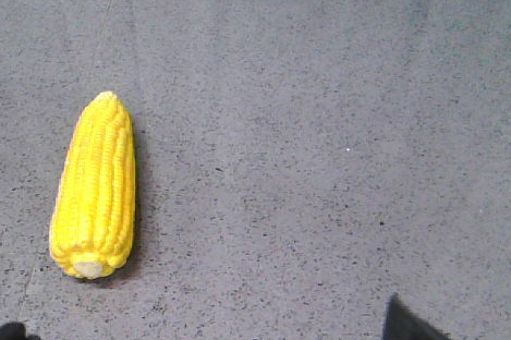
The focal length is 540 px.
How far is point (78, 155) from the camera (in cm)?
36.6
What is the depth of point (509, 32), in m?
0.563
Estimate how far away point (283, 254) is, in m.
0.360
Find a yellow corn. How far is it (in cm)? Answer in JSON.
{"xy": [93, 221], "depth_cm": 32.2}
